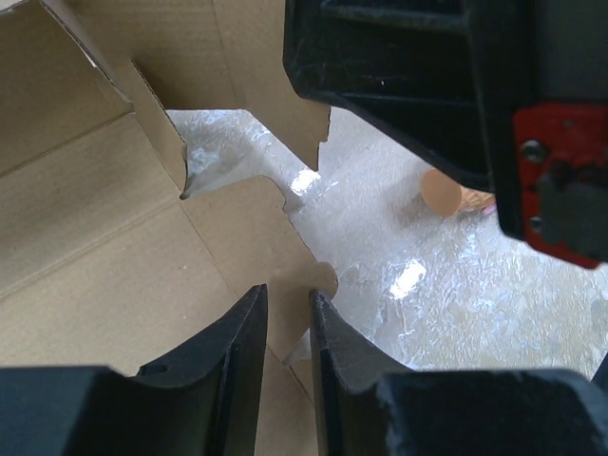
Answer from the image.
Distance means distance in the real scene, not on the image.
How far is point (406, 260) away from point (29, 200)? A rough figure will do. 0.18 m.
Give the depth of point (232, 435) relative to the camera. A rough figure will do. 0.08 m.
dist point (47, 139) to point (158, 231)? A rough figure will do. 0.06 m.
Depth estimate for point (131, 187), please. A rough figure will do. 0.18 m.
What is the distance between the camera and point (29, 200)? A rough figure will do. 0.17 m.
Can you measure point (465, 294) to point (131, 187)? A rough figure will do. 0.17 m.
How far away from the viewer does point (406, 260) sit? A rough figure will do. 0.19 m.
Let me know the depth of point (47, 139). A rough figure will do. 0.16 m.
